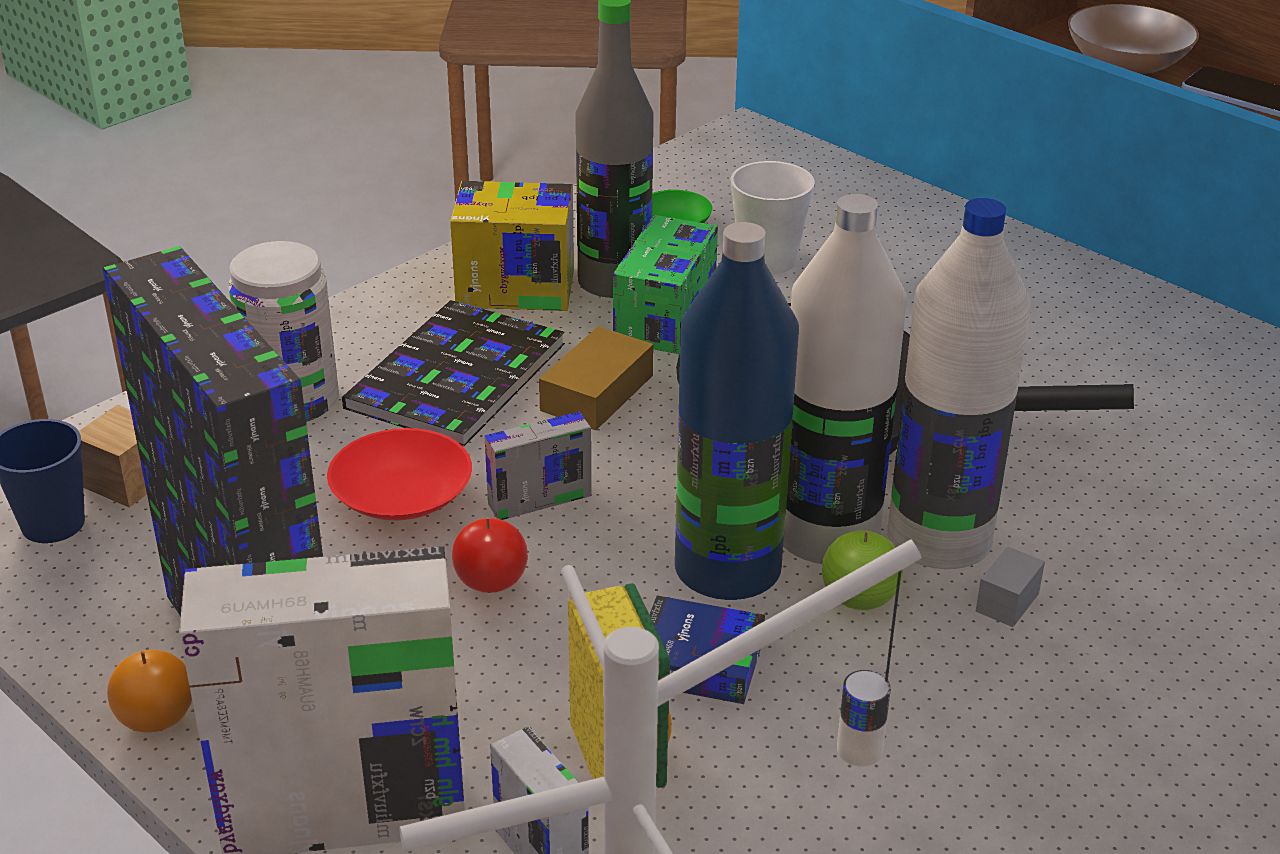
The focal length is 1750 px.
So how far is the spot at (609, 715) from the bottle at (960, 395) (centimetres)? No need to be exact. Digits only.
53
So how far is the box at (513, 245) from the block at (596, 376) (centimetres)? No need to be exact. Digits only.
20
So how far is the spot at (766, 478) from the spot at (230, 763) (centimetres)? No need to be exact. Digits only.
45
So how far is the spot at (676, 353) from the spot at (638, 29) (centimetres)? No need to be exact. Digits only.
160
